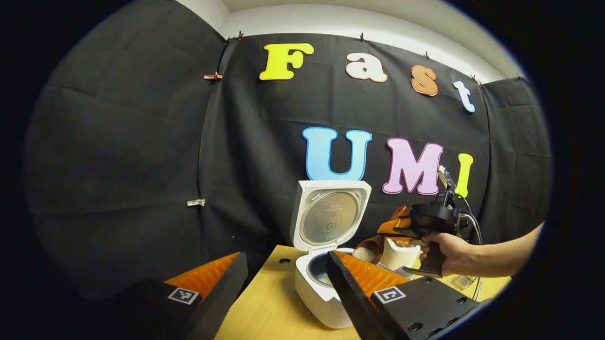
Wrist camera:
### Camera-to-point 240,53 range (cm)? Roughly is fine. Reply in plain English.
Somewhere near 80 centimeters.

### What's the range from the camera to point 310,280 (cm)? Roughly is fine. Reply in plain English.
It's 36 centimeters away.

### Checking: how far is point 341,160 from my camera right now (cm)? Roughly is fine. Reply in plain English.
About 82 centimeters from the camera.

